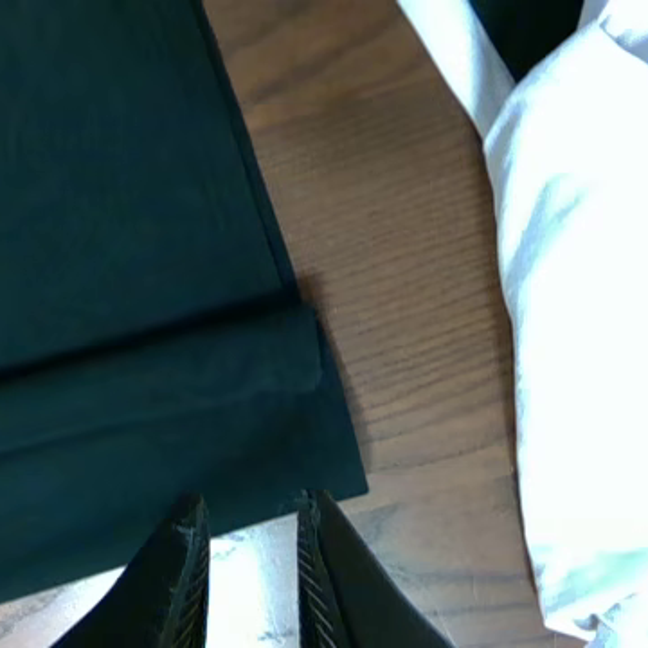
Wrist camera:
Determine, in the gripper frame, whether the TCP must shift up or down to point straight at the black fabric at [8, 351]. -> It's down.
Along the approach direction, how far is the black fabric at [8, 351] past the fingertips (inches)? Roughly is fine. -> It's 6 inches.
